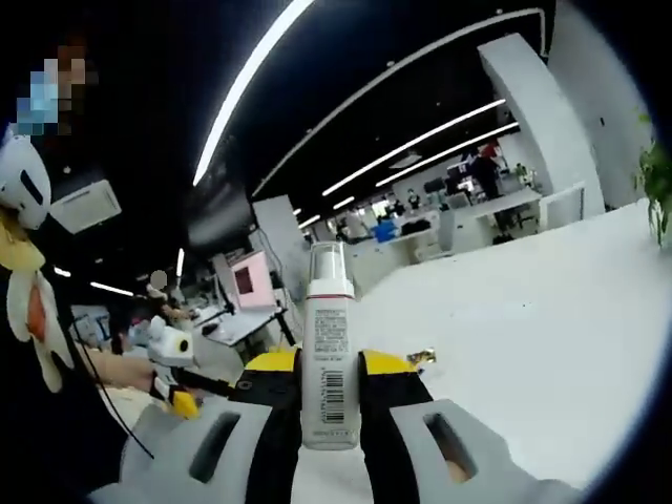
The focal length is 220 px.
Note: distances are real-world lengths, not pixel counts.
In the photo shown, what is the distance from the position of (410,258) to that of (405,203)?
2.912 m

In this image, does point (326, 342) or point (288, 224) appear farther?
point (288, 224)

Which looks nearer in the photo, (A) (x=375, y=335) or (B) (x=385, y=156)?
(A) (x=375, y=335)

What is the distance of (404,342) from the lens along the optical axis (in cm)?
51.0

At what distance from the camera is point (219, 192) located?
759mm

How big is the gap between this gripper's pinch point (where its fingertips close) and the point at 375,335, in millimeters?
533

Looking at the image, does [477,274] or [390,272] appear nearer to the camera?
[477,274]

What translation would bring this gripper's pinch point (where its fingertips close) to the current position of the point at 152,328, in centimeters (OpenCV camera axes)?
(-30.0, 6.4, 13.0)

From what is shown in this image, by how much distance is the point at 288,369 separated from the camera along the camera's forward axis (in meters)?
0.087

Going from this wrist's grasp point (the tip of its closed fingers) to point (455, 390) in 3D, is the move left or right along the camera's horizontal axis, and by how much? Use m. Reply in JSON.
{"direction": "right", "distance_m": 0.194}

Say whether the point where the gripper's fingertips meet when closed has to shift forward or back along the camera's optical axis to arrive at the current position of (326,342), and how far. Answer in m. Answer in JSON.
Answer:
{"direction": "back", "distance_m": 0.024}

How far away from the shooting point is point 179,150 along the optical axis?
2037mm

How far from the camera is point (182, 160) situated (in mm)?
2226

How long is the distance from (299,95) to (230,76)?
0.998 metres

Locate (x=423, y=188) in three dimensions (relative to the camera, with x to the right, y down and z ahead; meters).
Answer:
(2.233, -1.604, 4.955)

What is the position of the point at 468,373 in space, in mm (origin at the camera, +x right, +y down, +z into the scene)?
(241, 211, 298)

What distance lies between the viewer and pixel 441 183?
179.71 inches

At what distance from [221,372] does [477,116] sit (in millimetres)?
5874

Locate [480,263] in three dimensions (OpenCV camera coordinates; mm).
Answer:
(598, 36, 756)

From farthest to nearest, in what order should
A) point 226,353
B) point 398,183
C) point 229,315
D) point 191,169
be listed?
point 398,183, point 191,169, point 226,353, point 229,315

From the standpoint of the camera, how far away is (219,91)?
1.536 metres

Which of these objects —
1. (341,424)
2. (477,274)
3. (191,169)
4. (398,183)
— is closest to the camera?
(341,424)

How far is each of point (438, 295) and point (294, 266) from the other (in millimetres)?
4171

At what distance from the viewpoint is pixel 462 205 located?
3.530 metres

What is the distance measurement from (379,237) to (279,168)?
2256 mm

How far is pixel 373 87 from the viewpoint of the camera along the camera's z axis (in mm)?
2410

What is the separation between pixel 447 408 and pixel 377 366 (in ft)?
0.134
